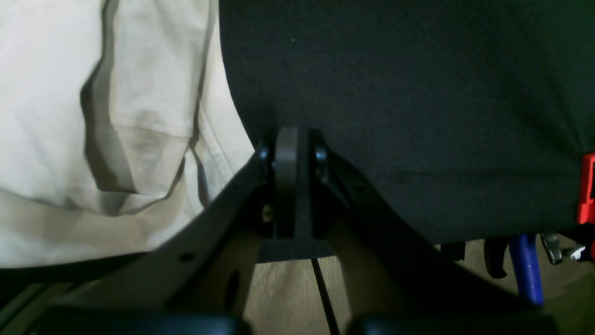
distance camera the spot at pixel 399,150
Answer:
Roughly 172 mm.
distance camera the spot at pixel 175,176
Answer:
Roughly 159 mm.
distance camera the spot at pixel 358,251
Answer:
Roughly 70 mm.
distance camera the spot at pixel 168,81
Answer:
Roughly 149 mm.
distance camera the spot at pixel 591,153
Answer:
Roughly 190 mm.
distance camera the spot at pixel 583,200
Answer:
Roughly 197 mm.
